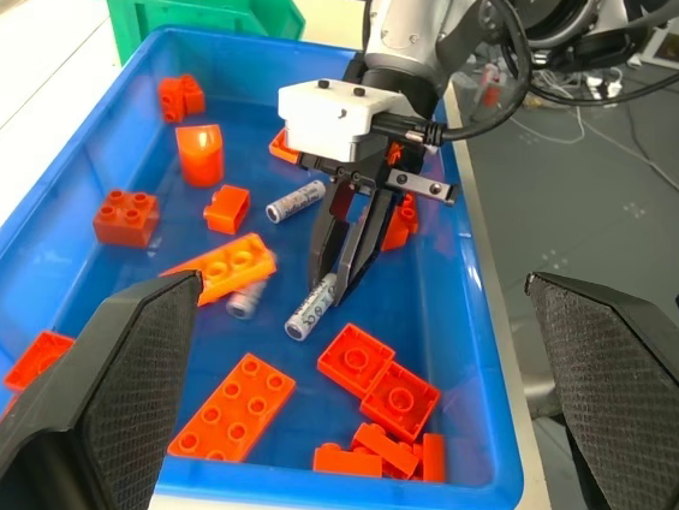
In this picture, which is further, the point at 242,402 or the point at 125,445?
the point at 242,402

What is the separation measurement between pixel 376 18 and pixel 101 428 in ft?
0.881

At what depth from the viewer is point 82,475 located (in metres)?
0.057

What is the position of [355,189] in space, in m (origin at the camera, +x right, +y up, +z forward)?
(0.008, 0.037, 0.271)

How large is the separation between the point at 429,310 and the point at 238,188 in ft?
0.477

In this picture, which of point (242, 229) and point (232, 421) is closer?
point (232, 421)

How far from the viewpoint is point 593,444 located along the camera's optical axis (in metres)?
0.081

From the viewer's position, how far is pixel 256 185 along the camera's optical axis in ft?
1.106

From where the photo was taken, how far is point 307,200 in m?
0.320

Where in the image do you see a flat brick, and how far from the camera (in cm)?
[226, 270], 25.7 cm

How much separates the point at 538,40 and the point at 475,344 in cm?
22.6

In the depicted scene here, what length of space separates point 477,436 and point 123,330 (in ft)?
0.529

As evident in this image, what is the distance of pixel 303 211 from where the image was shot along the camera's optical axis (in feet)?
1.071

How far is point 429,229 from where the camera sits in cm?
29.1

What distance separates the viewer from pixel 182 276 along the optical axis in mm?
90

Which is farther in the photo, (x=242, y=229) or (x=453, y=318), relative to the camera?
(x=242, y=229)

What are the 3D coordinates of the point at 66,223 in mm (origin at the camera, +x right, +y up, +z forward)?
(-147, 17, 248)

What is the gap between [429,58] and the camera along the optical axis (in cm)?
25.9
